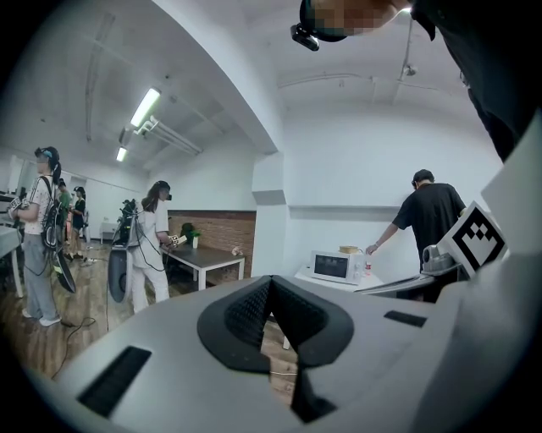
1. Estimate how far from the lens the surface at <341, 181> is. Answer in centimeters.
approx. 129.6 cm
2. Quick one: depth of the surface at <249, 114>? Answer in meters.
approx. 0.946 m
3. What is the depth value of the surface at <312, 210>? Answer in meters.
approx. 1.510 m
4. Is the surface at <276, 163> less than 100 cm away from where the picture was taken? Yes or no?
no
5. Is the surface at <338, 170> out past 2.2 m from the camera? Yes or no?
no
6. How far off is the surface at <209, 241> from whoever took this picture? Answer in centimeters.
approx. 218.8 cm
